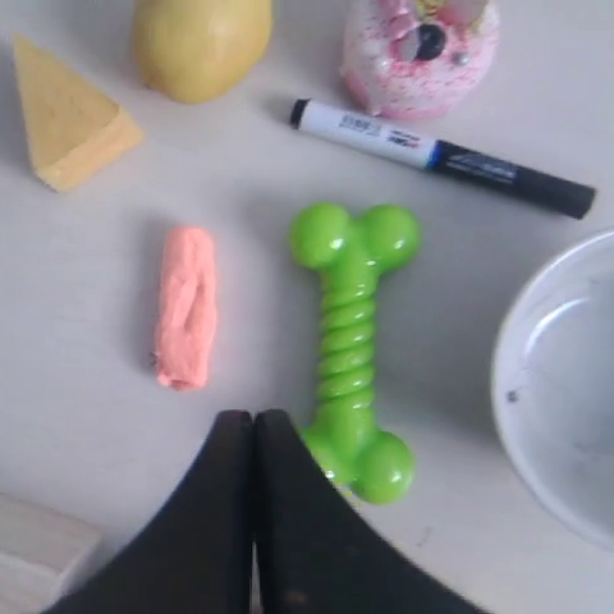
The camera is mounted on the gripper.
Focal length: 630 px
What side-to-side motion aligns the claw with the white bowl at 574,377? Tell me briefly.
Close to 0.146 m to the right.
If the gripper moves 0.07 m in the direction it points, is it still short of the white bowl at 574,377, or not? (yes/no)
yes
